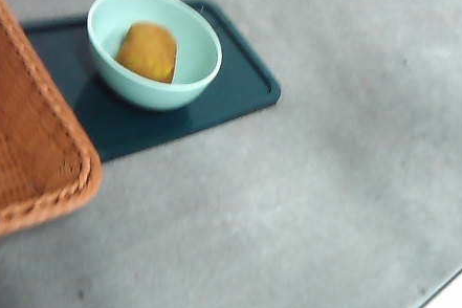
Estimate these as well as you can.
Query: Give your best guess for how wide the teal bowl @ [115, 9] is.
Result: Looks like 12.3 cm.
